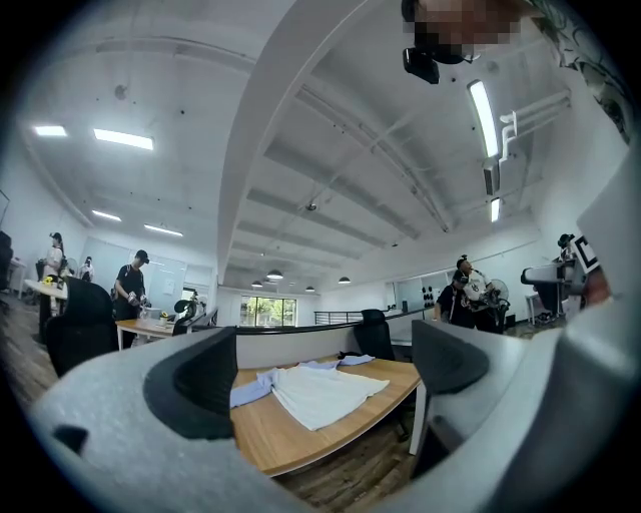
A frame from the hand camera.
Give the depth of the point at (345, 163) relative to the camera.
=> The range from the camera to the point at (345, 163) is 2.61 meters.
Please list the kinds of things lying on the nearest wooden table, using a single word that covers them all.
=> Fabric
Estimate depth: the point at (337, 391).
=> From the lens, the point at (337, 391) is about 0.60 meters away.
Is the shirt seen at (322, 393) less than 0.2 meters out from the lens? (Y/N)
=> N
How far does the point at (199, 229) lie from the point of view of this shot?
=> The point at (199, 229) lies at roughly 4.39 meters from the camera.
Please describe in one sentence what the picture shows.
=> A fisheye view from a gripper shows a white garment and light blue fabric lying on a wooden table in a large white room, with several people standing in the background.
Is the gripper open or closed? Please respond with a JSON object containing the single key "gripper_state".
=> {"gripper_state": "open"}
